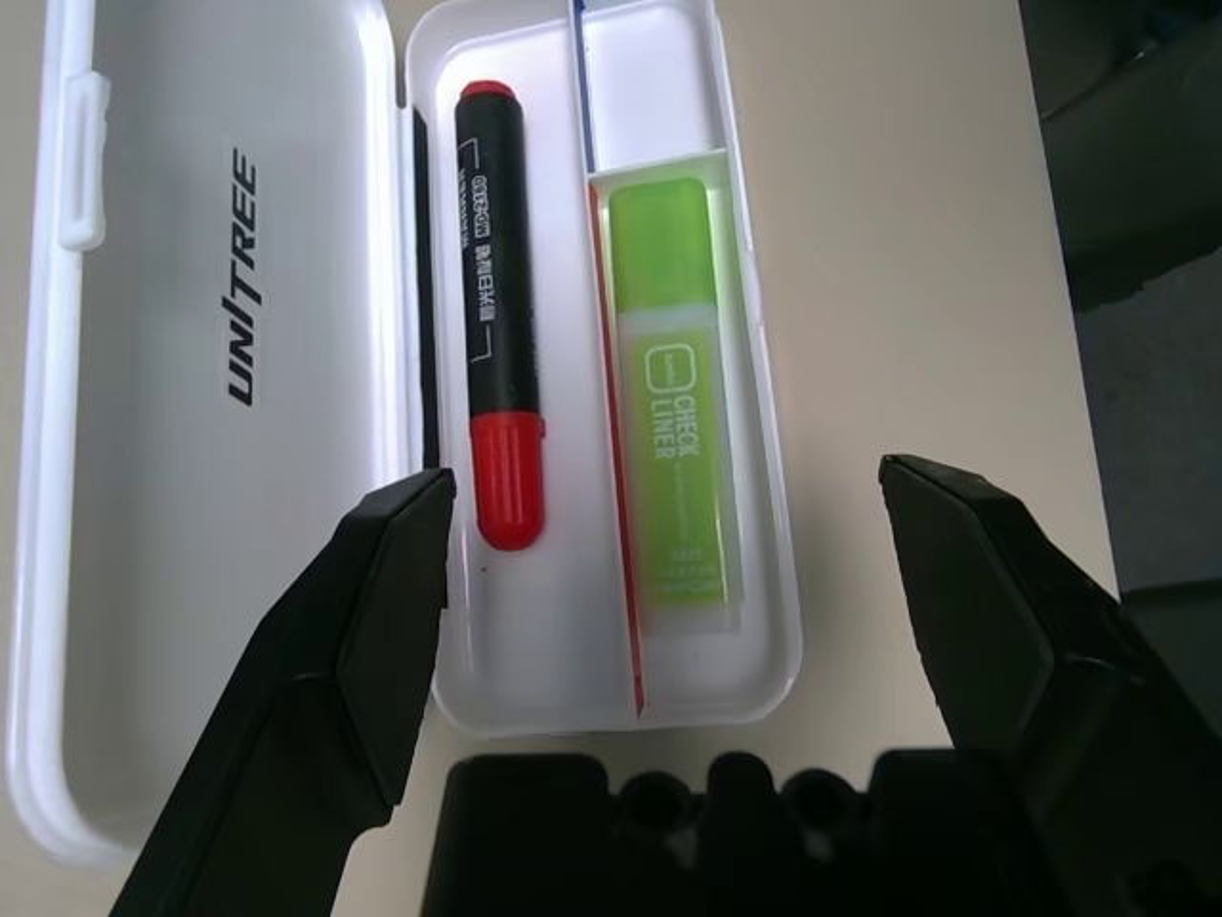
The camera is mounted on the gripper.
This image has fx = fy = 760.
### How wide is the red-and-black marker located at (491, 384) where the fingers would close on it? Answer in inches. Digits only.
0.6

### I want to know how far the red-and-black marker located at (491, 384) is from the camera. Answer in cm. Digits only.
18.0

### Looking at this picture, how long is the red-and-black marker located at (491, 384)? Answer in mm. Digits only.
123

